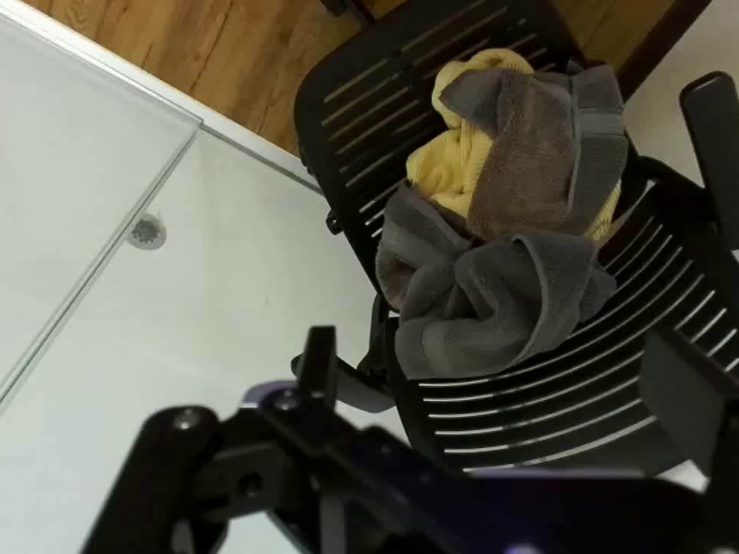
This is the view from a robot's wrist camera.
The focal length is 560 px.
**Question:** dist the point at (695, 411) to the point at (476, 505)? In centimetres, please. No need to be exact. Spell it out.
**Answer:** Eight centimetres.

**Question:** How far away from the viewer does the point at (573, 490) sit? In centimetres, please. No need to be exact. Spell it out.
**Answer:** Nine centimetres.

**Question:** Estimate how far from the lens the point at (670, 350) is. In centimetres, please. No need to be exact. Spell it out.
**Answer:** Fourteen centimetres.

